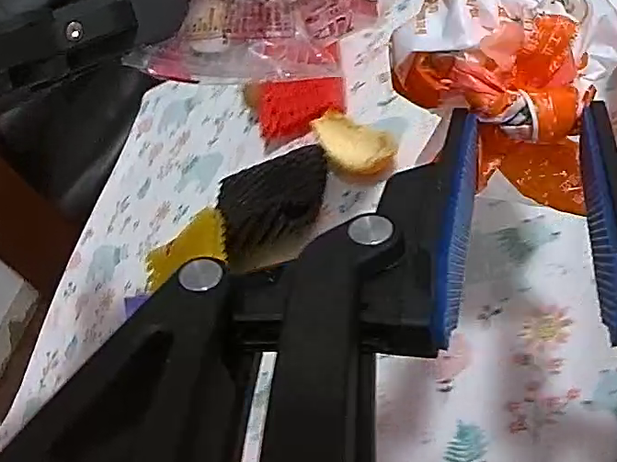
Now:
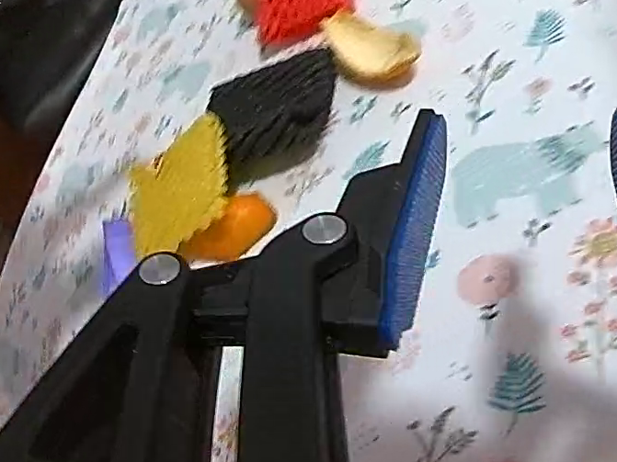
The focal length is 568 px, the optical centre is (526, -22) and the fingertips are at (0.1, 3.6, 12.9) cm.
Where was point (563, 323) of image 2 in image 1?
[507, 398]
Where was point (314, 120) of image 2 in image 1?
[306, 212]
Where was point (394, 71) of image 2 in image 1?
[375, 167]
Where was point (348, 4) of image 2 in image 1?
[338, 102]
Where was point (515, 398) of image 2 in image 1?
[463, 461]
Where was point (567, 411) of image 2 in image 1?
out of view
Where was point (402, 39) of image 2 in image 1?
[382, 137]
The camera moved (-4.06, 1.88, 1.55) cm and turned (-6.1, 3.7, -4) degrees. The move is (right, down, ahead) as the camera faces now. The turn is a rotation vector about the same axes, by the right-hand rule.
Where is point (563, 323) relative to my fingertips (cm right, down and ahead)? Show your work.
Same point in image 1: (507, 398)
Lens distortion: too large to triangulate
Estimated depth ≈ 16.5 cm
Right of the camera ≈ 1.2 cm
Down from the camera ≈ 11.6 cm
From the fingertips = (right, down, depth) − fingertips = (1.2, 11.6, 16.5) − (0.1, 3.6, 12.9) = (1.1, 8.0, 3.6) cm
Between the fingers? no
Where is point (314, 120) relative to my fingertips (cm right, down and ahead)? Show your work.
Same point in image 1: (306, 212)
Lens distortion: too large to triangulate
Estimated depth ≈ 26.3 cm
Right of the camera ≈ -10.6 cm
Down from the camera ≈ 7.1 cm
From the fingertips = (right, down, depth) − fingertips = (-10.6, 7.1, 26.3) − (0.1, 3.6, 12.9) = (-10.7, 3.5, 13.4) cm
Between the fingers? no
